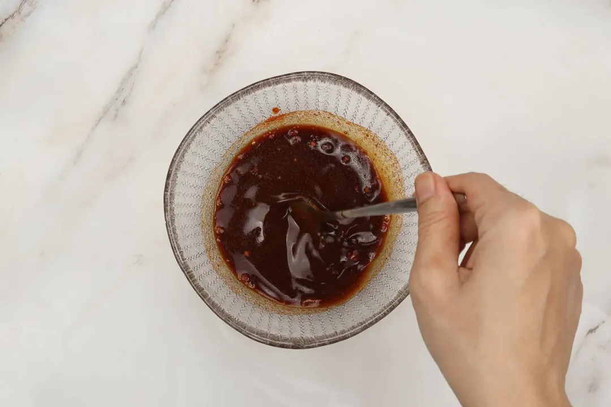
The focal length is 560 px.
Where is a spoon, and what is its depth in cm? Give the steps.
Location: (358, 212)
Opposite edges: (292, 214), (466, 200)
Size in pixels = sqrt((466 - 292)^2 + (214 - 200)^2) = 175 px
Real size ≈ 8.7 cm
Distance from the camera = focal length * real size / size in pixels = 560 * 8.7 / 175 = 27.8 cm
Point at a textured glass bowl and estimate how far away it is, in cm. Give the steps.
Location: (198, 208)
Opposite edges: (279, 77), (293, 347)
Size in pixels = sqrt((293 - 279)^2 + (347 - 77)^2) = 270 px
Real size ≈ 13.9 cm
Distance from the camera = focal length * real size / size in pixels = 560 * 13.9 / 270 = 28.8 cm
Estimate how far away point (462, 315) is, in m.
0.226
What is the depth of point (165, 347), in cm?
31.4
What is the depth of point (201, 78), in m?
0.324
